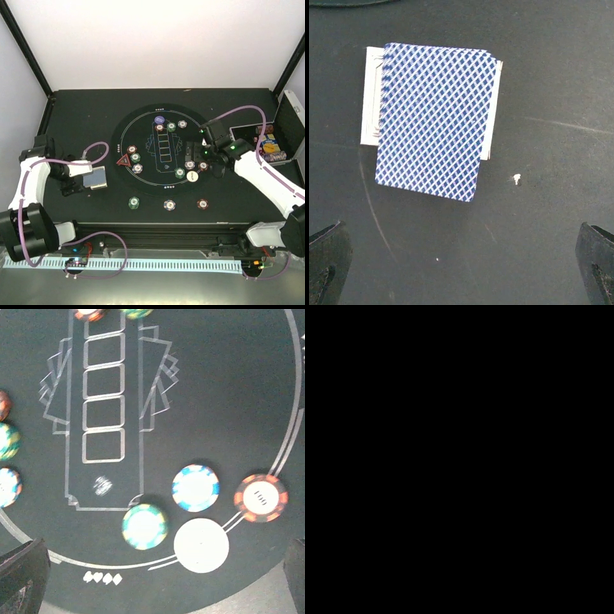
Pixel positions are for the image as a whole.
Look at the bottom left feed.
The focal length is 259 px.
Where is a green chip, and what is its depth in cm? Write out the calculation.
Pixel: (144, 526)
Edges: (127, 543), (161, 510)
Apparent size = √((161 − 127)² + (543 − 510)²) = 47 px
Actual size ≈ 4.3 cm
Distance from the camera = focal length × actual size / apparent size = 259 × 4.3 / 47 = 23.7 cm
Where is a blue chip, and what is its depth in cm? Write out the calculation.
Pixel: (195, 488)
Edges: (178, 505), (212, 471)
Apparent size = √((212 − 178)² + (505 − 471)²) = 48 px
Actual size ≈ 4.3 cm
Distance from the camera = focal length × actual size / apparent size = 259 × 4.3 / 48 = 23.2 cm
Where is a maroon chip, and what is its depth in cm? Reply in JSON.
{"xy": [259, 497], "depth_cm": 21.5}
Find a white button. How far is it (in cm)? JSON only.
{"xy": [201, 545], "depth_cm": 23.2}
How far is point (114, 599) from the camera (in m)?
0.254
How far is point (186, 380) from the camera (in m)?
0.255
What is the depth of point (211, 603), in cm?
23.0
